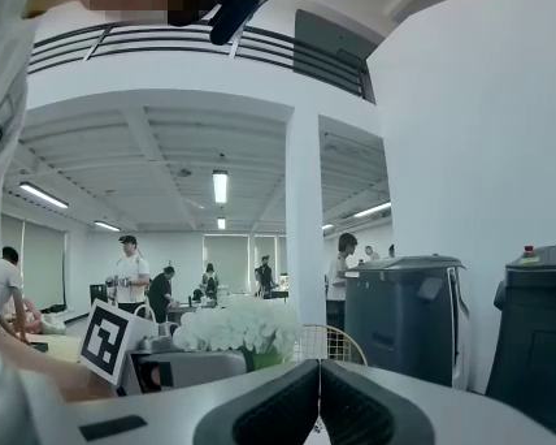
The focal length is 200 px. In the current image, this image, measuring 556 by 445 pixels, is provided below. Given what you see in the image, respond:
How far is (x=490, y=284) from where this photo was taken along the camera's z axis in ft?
2.464

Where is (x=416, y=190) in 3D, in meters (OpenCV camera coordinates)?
(1.161, -0.321, 1.440)

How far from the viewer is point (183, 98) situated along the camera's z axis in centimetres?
148.8

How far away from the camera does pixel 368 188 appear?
3802mm

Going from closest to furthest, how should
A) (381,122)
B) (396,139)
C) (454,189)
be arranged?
(454,189), (396,139), (381,122)

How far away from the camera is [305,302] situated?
1262 millimetres

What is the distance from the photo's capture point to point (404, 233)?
4.982ft

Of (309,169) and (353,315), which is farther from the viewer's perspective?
(309,169)

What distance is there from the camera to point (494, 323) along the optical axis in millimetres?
651

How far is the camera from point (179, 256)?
15.533ft

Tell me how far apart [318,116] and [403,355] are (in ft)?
6.243

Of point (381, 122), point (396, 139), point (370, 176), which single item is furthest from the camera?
point (370, 176)

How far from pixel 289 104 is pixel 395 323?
5.806 feet

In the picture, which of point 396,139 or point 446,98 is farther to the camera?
point 396,139

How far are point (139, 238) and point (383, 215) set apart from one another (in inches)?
237.60

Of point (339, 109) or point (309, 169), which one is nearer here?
point (309, 169)

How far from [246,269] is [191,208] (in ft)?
6.319

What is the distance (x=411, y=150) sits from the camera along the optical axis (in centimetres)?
152.3

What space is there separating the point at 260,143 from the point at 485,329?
2.960 metres

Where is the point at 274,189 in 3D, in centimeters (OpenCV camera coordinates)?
(-7.2, -66.7, 403.2)

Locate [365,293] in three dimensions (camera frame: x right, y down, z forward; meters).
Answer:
(0.420, 0.337, 0.838)

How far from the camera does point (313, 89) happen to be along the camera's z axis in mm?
1748

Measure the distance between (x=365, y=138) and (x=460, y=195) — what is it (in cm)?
117.4
